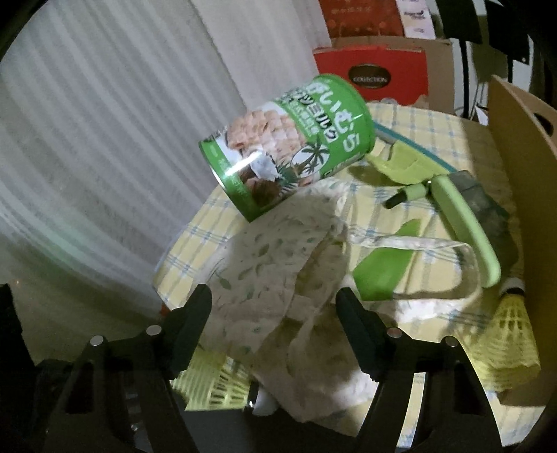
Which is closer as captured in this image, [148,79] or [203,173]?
[148,79]

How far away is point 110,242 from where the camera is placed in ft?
1.119

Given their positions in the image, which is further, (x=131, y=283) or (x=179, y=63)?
(x=131, y=283)

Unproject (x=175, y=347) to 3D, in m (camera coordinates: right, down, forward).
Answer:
(-0.036, 0.043, 0.064)

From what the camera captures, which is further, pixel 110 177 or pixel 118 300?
pixel 118 300

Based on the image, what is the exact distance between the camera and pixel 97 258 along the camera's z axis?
0.320 meters

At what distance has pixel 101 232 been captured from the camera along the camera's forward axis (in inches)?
12.56

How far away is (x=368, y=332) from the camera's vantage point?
0.237 feet

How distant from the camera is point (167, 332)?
6.9 cm

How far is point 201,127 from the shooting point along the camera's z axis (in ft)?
1.182

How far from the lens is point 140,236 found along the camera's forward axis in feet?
1.314

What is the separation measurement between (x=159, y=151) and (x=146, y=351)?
1.304 feet

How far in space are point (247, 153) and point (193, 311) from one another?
129mm

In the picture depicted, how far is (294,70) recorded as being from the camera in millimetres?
377

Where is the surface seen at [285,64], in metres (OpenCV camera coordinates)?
(0.026, -0.350, 0.356)

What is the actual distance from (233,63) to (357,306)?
384mm

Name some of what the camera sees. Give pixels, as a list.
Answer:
- leaf-print cloth pouch [279,279]

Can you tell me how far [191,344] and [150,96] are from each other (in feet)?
1.282
